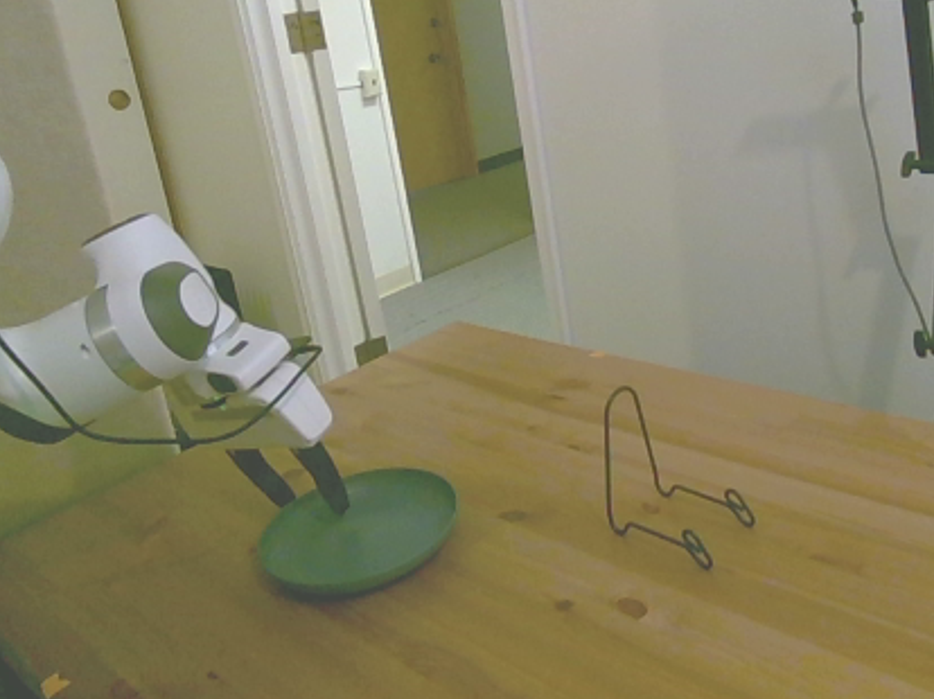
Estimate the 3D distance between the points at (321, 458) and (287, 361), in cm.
11.1
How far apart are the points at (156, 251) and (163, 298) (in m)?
0.078
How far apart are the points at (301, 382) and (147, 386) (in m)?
0.134
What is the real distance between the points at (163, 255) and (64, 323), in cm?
9.8
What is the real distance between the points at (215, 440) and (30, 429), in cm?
21.8
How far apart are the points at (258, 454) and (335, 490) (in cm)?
10.3
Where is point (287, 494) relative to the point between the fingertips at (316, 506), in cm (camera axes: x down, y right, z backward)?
-0.6, -3.7, -2.0
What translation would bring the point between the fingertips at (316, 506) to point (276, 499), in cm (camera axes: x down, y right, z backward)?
-0.4, -4.6, -1.0
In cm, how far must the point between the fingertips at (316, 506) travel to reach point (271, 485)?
5.4
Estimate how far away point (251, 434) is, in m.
0.867
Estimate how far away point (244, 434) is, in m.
0.873
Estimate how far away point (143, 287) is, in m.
0.719
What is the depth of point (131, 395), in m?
0.737
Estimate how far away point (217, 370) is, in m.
0.804
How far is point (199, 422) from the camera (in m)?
0.906
